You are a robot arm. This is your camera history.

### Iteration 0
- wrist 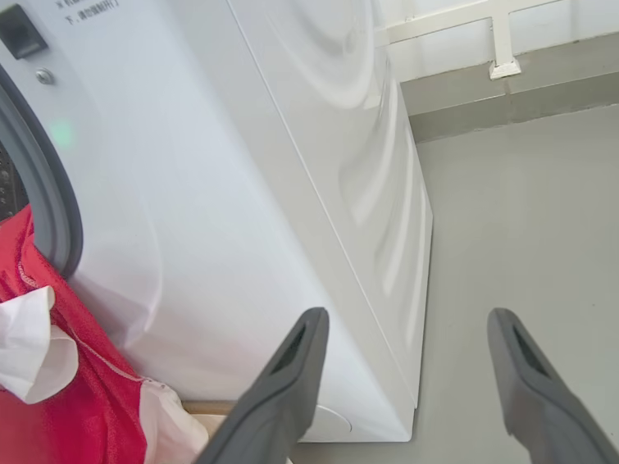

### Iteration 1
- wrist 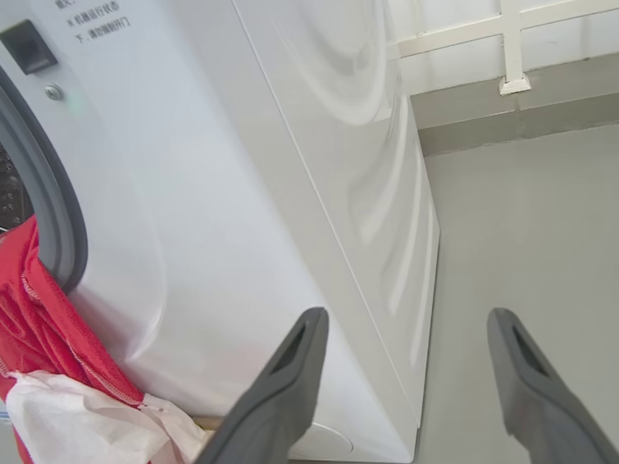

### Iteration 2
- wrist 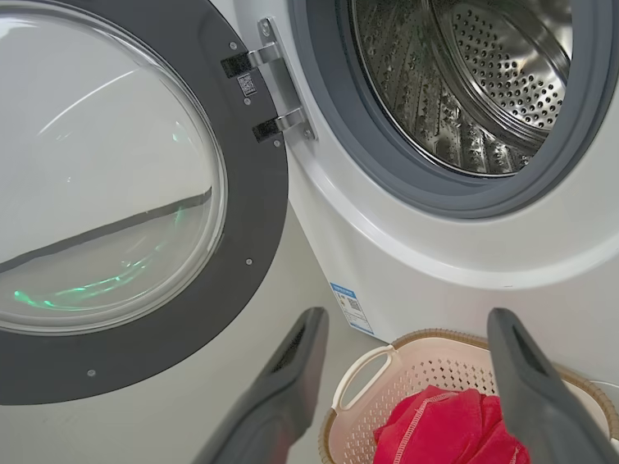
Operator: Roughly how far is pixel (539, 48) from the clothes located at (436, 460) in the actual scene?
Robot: 58.2 centimeters.
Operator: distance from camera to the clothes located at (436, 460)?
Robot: 34.8 centimeters.
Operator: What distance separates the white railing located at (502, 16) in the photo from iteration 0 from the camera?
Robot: 82.9 centimeters.
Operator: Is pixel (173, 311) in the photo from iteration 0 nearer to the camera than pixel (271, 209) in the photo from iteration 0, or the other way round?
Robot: Pixel (271, 209) in the photo from iteration 0.
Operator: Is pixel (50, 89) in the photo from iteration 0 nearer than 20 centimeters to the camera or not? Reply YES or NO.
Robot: NO.
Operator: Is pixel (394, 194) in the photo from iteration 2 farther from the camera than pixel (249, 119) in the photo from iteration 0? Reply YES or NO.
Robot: YES.
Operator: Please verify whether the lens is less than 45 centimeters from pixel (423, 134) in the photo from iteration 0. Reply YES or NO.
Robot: NO.
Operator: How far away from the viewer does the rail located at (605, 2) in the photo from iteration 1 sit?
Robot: 76.2 centimeters.
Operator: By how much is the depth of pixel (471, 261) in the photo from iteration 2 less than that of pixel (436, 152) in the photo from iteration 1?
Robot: 52.0 centimeters.
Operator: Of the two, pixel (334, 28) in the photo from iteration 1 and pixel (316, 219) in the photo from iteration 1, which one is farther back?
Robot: Pixel (334, 28) in the photo from iteration 1.
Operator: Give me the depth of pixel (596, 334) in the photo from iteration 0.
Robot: 42.3 centimeters.
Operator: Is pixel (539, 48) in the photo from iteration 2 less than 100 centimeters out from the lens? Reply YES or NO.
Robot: YES.
